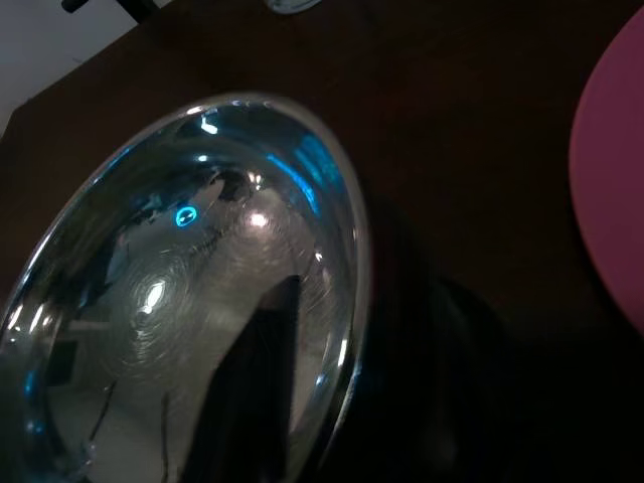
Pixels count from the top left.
Prompt: The point at (150,392) vs the point at (627,201), which is nearer the lens?
Response: Between the point at (150,392) and the point at (627,201), the one more in the foreground is the point at (627,201).

Prompt: How far into the scene is the point at (597,189), counting from the camera (cm)? Roughly is fine.
Response: From the viewpoint of this photo, the point at (597,189) is 12 centimetres away.

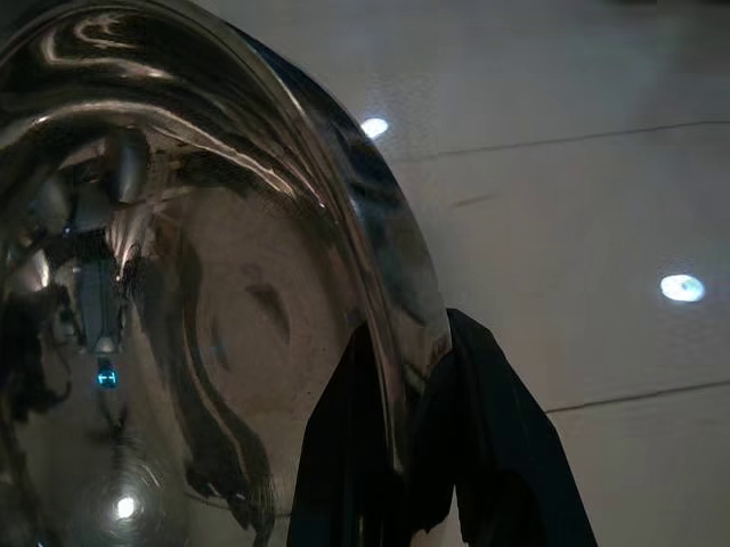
Prompt: The point at (114,409) vs the point at (280,354), which is nearer the lens?
Response: Between the point at (114,409) and the point at (280,354), the one more in the foreground is the point at (280,354).

Prompt: How far into the scene is the point at (139,238), counting from the camera (cm)? Roughly is fine.
Response: From the viewpoint of this photo, the point at (139,238) is 14 centimetres away.

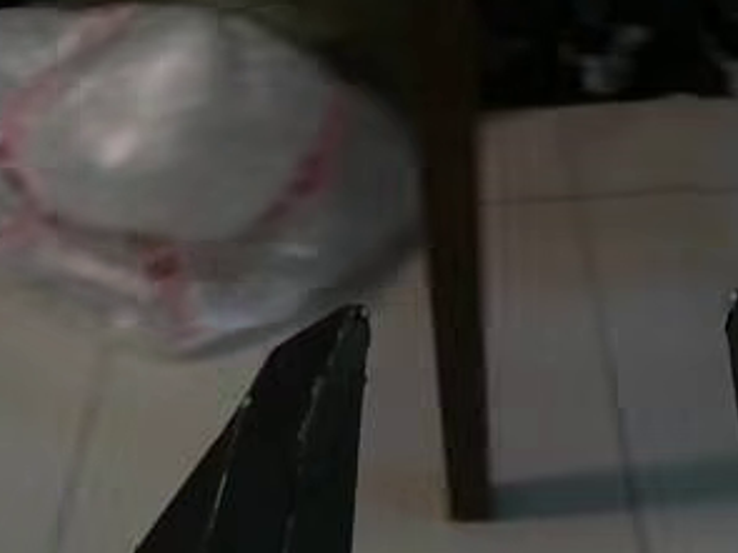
Prompt: How far into the scene is the point at (176,156), counting from the camera (cm)? Roughly is fine.
Response: From the viewpoint of this photo, the point at (176,156) is 97 centimetres away.

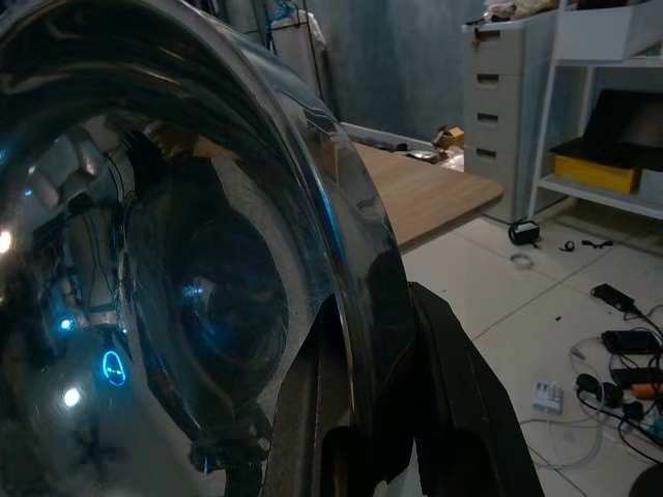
Prompt: How far into the scene is the point at (254,74), counting from the camera (cm)? Roughly is fine.
Response: From the viewpoint of this photo, the point at (254,74) is 7 centimetres away.

